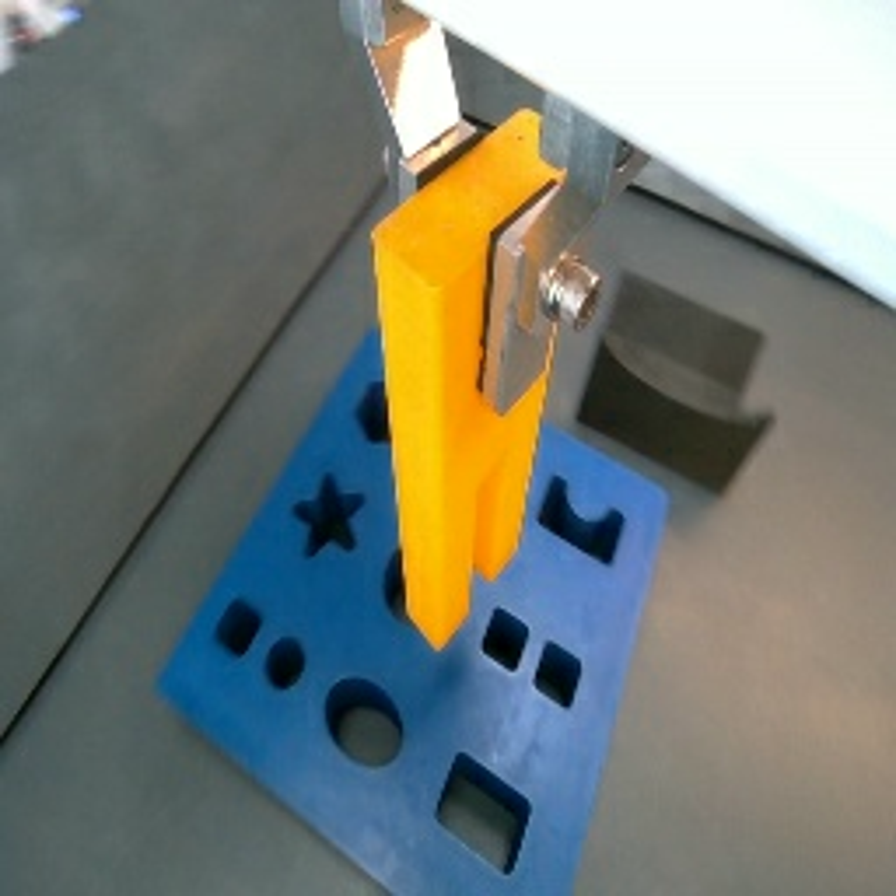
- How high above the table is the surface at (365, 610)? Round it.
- 2 in.
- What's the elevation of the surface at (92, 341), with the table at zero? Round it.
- 3 in.
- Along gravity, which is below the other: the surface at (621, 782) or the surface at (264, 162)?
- The surface at (621, 782).
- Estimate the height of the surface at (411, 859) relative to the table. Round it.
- 2 in.
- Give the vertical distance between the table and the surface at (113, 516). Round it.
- 1 in.
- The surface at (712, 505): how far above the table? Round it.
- 0 in.
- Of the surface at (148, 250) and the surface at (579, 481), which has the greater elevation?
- The surface at (148, 250).
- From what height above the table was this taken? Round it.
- 14 in.
